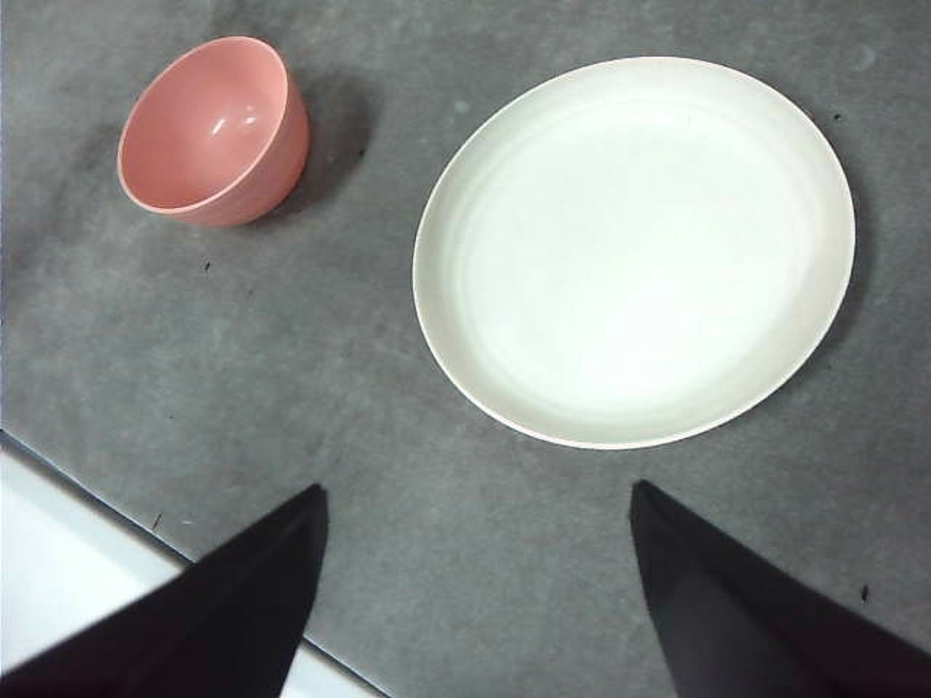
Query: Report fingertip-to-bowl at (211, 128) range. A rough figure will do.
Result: about 39 cm
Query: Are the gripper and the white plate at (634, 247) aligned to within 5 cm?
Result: no
